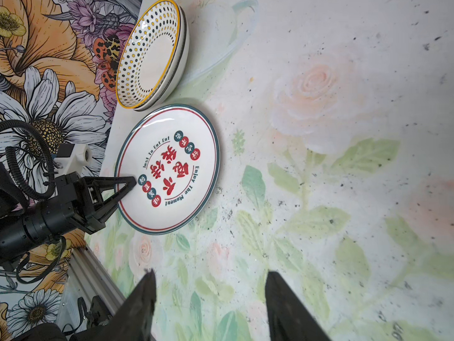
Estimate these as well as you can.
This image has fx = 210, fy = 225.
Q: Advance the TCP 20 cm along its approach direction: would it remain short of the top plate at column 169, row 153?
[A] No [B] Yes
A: B
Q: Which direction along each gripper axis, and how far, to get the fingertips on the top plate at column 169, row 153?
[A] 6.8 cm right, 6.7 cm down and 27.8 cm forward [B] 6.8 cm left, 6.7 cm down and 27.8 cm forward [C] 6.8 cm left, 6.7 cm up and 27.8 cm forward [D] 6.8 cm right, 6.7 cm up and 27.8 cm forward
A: B
